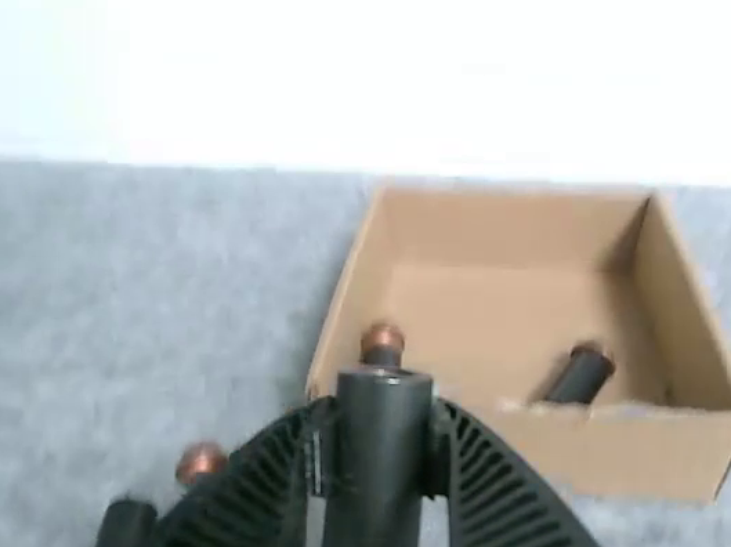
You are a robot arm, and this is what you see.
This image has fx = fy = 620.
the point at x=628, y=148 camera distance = 0.434 metres
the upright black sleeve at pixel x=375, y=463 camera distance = 0.114 metres
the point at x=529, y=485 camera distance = 0.095 metres
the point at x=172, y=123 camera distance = 0.500 metres
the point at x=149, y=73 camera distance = 0.480 metres
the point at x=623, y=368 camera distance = 0.288 metres
